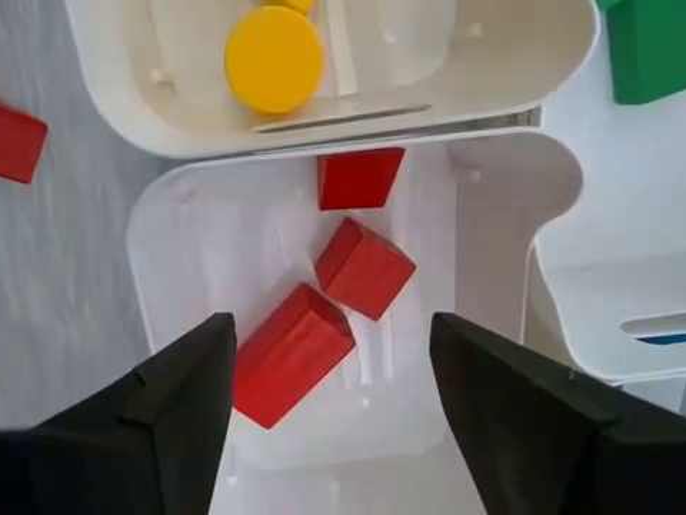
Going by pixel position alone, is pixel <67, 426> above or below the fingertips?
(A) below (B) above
(A)
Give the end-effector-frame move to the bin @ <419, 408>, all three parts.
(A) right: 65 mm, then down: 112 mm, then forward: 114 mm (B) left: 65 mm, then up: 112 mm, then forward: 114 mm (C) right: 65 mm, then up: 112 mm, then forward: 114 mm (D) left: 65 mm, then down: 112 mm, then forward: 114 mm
(A)
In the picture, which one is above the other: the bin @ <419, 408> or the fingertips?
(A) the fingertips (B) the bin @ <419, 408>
(A)
